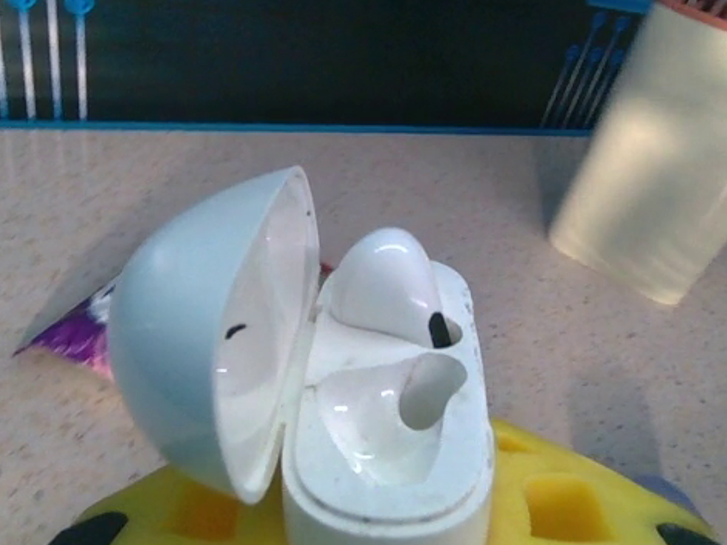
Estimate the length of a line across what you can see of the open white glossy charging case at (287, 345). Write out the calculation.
Actual span ~ 4.1 cm
Opposite edges: (157, 232), (488, 519)
Apparent span = sqrt((488 - 157)**2 + (519 - 232)**2) = 438 px
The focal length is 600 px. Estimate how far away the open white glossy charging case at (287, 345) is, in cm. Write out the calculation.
Depth = focal length * actual span / apparent span = 600 * 4.1 / 438 = 5.6 cm
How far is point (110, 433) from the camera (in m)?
0.270
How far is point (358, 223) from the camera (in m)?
0.452
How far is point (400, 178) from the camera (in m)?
0.525
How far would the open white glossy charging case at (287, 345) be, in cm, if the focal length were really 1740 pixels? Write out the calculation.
Depth = focal length * actual span / apparent span = 1740 * 4.1 / 438 = 16.3 cm
